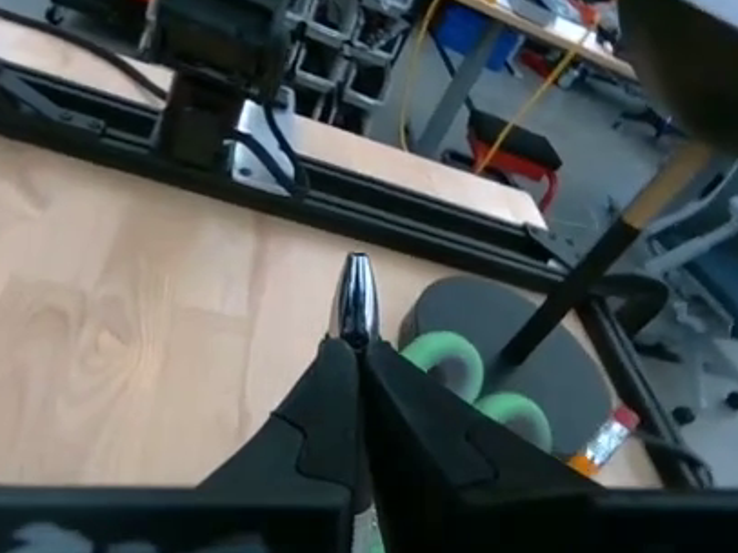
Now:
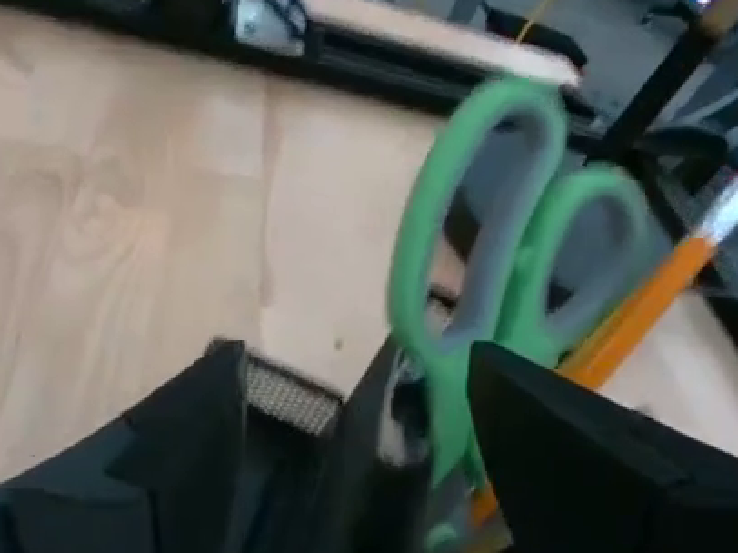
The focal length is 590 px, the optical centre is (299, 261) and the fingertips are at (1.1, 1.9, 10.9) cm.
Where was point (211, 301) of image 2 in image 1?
[194, 438]
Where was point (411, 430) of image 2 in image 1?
out of view
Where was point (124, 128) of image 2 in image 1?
[127, 265]
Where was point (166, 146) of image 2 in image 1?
[163, 283]
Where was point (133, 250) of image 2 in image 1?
[127, 387]
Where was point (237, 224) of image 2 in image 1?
[221, 363]
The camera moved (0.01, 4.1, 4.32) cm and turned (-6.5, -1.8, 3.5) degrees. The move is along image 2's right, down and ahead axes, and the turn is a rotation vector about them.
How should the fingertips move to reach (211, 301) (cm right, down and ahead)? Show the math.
Match in image 1: (194, 438)
Lens distortion: small
Corrected for the turn = (194, 438) rotated by (6.5, 1.8, -3.5) degrees = (224, 372)
Disparity in y = 372 − 301 = 71 px
Pixels from centre = 372 − 261 = 111 px
Depth = (focal length × move down − pixels from centre × move ahead) ÷ disparity = (590 × 4.1 − 111 × 4.32) ÷ 71 = (2419 − 479.52) ÷ 71 = 1939.48 ÷ 71 = 27.3 cm
Right of the camera = (x − centre x) × depth ÷ focal length = (211 − 299) × 27.3 ÷ 590 = -4.1 cm
Down from the camera = (y − centre y) × depth ÷ focal length = (301 − 261) × 27.3 ÷ 590 = 1.9 cm
From the fingertips = (right, down, depth) − fingertips = (-4.1, 1.9, 27.3) − (1.1, 1.9, 10.9) = (-5.2, 0.0, 16.4) cm
Between the fingers? no
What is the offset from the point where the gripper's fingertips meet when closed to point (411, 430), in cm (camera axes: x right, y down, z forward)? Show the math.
Match in image 1: out of view, so can't triangulate
Depth by eye ≈ 12.9 cm
Right of the camera = (x − centre x) × depth ÷ focal length = (411 − 299) × 12.9 ÷ 590 = 2.4 cm
Down from the camera = (y − centre y) × depth ÷ focal length = (430 − 261) × 12.9 ÷ 590 = 3.7 cm
From the fingertips = (right, down, depth) − fingertips = (2.4, 3.7, 12.9) − (1.1, 1.9, 10.9) = (1.3, 1.8, 2.0) cm
Between the fingers? no
